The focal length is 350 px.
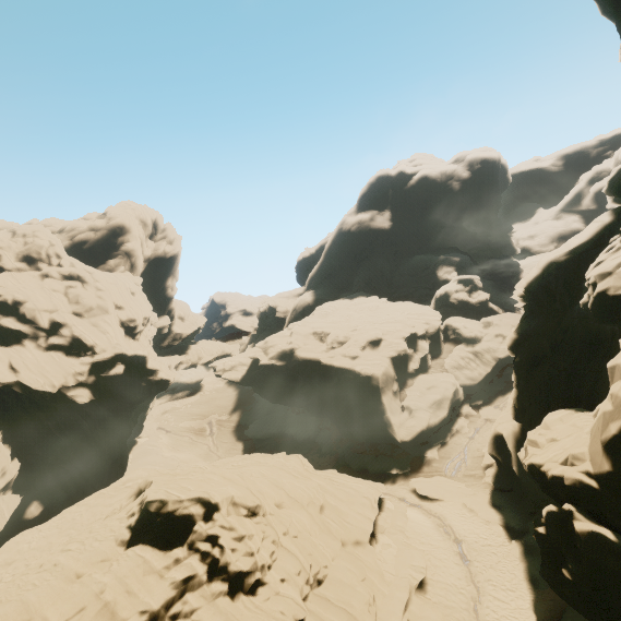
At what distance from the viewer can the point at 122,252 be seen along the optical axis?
240ft

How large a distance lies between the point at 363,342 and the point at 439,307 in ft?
61.8

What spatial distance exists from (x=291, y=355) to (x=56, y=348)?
31729 mm

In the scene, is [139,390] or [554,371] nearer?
[554,371]

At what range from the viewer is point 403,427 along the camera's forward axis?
39956 mm

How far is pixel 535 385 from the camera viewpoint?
25002 mm

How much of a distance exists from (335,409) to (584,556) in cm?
3269

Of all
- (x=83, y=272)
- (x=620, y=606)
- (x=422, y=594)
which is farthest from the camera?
(x=83, y=272)

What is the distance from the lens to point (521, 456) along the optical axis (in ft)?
74.1

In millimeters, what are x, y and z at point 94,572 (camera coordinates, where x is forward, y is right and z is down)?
(15058, -9042, 10940)

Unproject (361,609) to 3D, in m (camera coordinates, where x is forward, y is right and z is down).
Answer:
(19.12, 2.75, 15.84)

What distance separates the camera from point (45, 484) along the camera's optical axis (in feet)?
133

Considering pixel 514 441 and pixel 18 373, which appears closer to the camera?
pixel 514 441

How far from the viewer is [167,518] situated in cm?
1697

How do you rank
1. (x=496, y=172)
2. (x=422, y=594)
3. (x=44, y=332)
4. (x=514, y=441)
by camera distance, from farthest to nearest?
(x=496, y=172)
(x=44, y=332)
(x=514, y=441)
(x=422, y=594)

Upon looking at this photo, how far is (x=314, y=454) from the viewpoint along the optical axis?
48908 mm

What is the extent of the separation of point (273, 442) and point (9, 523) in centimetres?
3369

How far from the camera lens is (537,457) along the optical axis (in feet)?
56.9

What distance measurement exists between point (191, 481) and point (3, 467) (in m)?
31.3

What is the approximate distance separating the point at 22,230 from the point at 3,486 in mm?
42694

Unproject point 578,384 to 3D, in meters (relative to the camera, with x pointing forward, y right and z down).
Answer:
(21.72, 16.62, 4.54)

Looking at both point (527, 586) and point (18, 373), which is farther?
point (18, 373)

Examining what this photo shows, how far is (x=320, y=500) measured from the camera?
24851 millimetres
